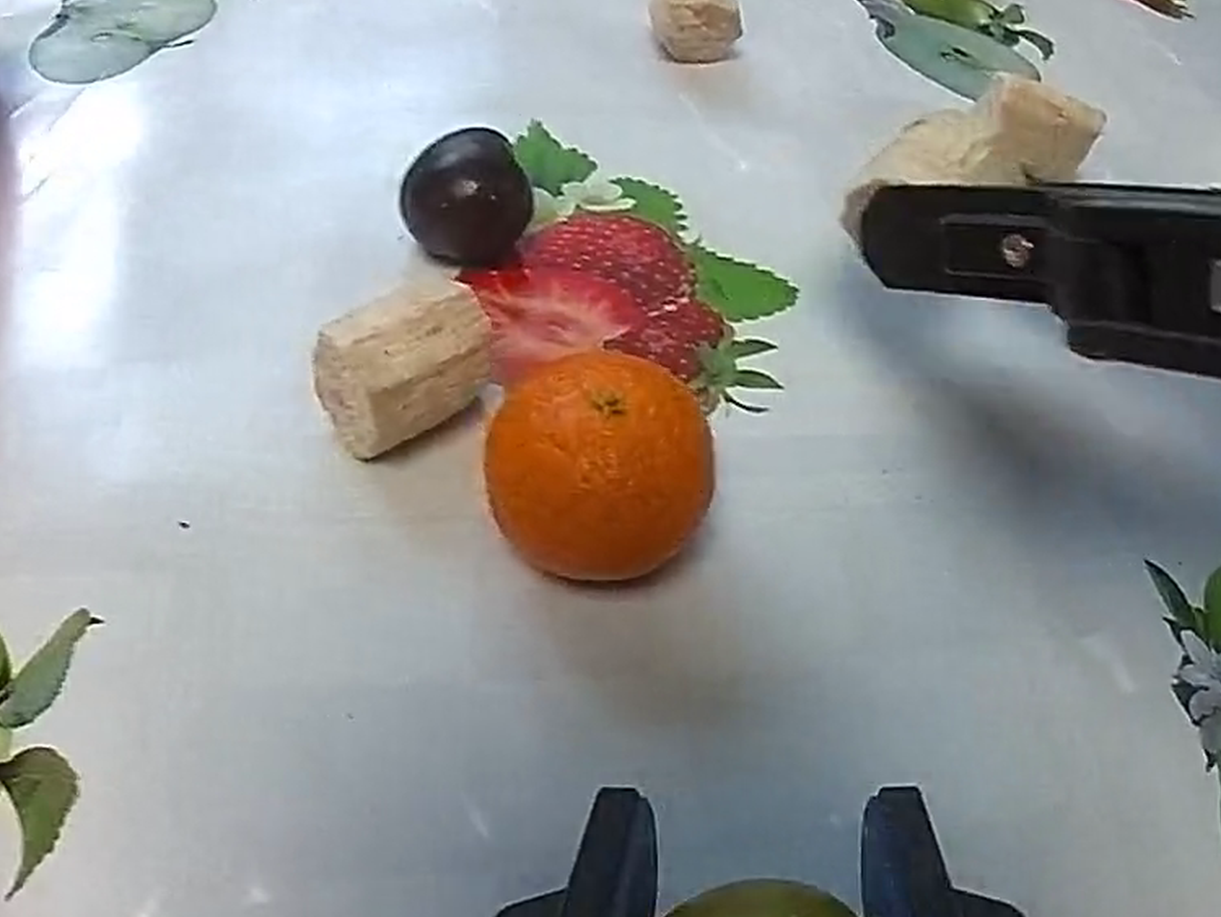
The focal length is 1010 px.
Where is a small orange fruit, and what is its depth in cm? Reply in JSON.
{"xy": [601, 451], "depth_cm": 14.1}
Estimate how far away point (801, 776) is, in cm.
15.2
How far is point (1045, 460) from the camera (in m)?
0.202
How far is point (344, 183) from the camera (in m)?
0.201
